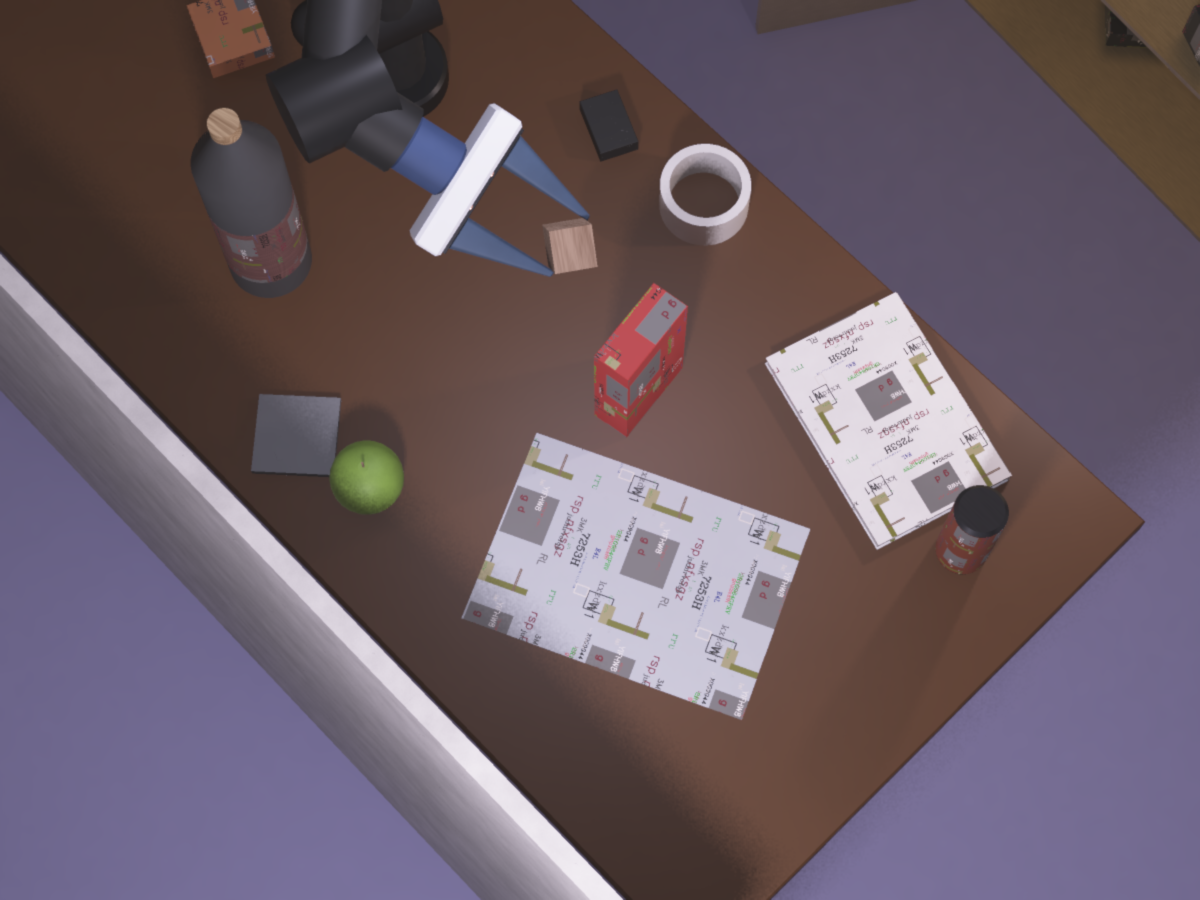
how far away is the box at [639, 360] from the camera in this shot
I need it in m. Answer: Its depth is about 2.17 m.
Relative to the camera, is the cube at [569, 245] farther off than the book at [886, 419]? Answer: nope
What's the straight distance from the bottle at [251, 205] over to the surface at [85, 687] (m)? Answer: approx 1.25 m
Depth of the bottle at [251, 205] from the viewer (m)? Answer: The depth is 2.17 m.
